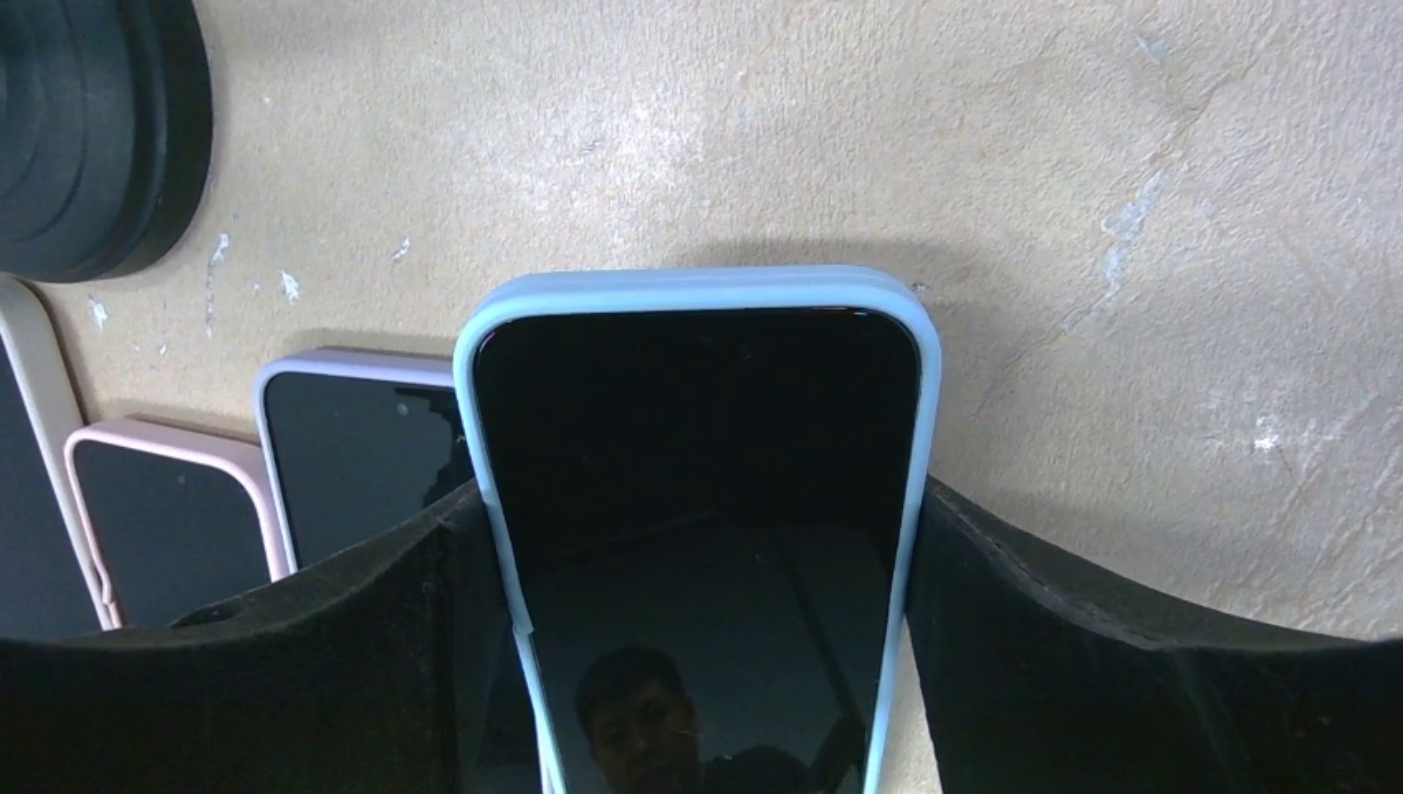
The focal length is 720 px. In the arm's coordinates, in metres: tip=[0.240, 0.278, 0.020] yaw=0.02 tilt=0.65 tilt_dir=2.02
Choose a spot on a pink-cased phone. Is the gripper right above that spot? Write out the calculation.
Pink-cased phone: pixel (212, 454)
Where the gripper would land: (707, 482)
Gap right in the picture ≈ -0.138 m
Gap up in the picture ≈ -0.008 m (measured parallel to the ground, though from here the point appears above the landing spot)
Picture right, in the arm's axes = (cos(yaw), sin(yaw)) = (cos(0.02), sin(0.02)) = (1.000, 0.020)
Picture up, in the arm's axes = (-sin(yaw), cos(yaw)) = (-0.020, 1.000)
Move = gap right × picture right + gap up × picture up = -0.138 × (1.000, 0.020) + (-0.008) × (-0.020, 1.000) = (-0.138, -0.011) m
New position = tip + move = (0.240, 0.278) + (-0.138, -0.011) = (0.102, 0.267) m
Length of the move = √((-0.138)² + (-0.011)²) = 0.138 m
Lined up (within 0.02 m)? 0.138 ≥ 0.02, so no
